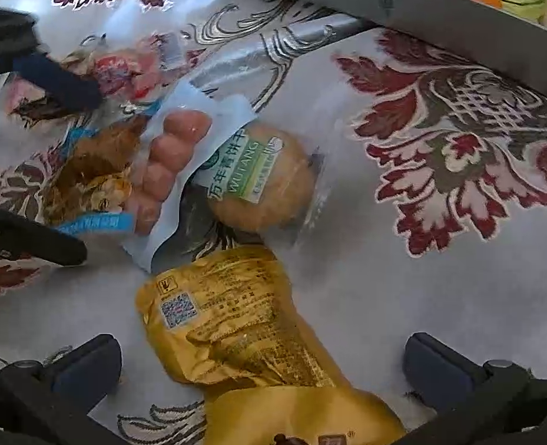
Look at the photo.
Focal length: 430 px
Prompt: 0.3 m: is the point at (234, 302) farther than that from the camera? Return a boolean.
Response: false

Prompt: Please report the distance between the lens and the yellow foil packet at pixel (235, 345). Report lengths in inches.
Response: 5.8 in

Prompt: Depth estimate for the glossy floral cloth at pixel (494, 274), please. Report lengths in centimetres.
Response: 14.3 cm

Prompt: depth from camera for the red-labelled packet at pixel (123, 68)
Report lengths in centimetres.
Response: 25.1 cm

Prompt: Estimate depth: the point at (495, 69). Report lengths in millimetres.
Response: 192 mm

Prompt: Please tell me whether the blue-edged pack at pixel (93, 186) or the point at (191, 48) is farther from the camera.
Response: the point at (191, 48)

